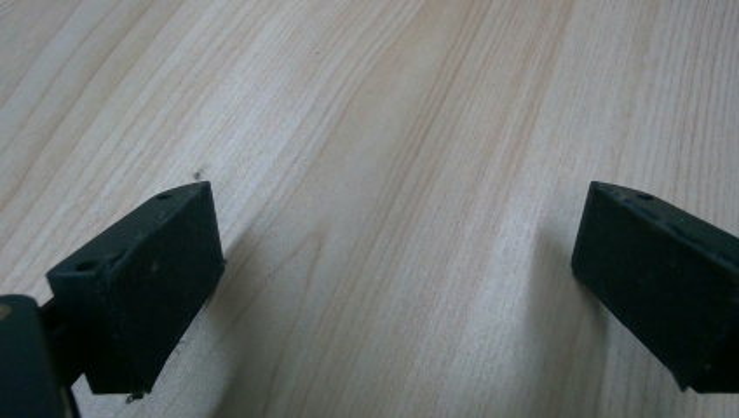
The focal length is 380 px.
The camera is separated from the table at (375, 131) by 112 mm.
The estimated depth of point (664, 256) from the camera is 63 mm.
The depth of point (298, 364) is 88 mm.
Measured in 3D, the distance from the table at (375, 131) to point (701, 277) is 81 mm.
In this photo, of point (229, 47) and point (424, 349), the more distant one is point (229, 47).
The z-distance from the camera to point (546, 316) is 93 mm.
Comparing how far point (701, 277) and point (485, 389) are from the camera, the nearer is point (701, 277).
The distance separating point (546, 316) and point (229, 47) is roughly 124 mm.
